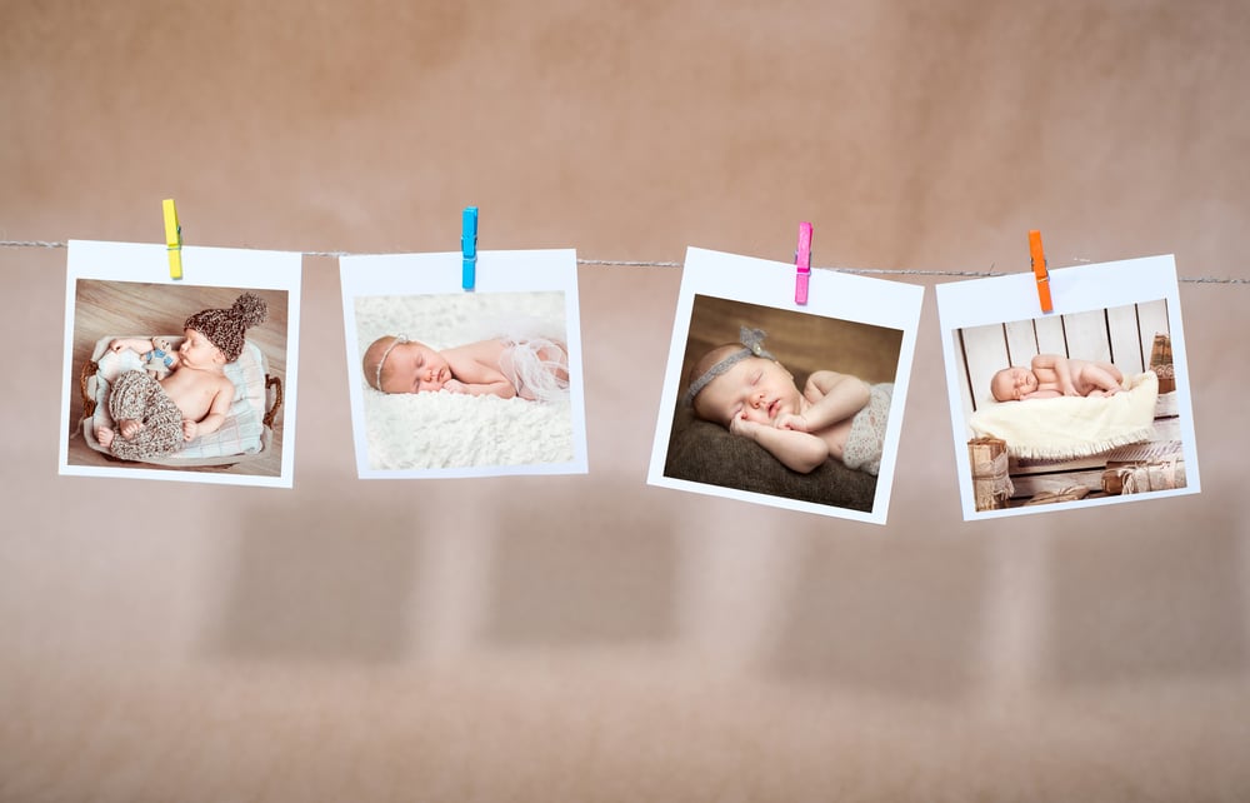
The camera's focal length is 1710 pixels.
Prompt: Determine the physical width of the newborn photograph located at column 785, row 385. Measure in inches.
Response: 4 inches, roughly.

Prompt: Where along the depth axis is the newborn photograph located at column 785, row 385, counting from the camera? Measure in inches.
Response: It's about 29 inches away.

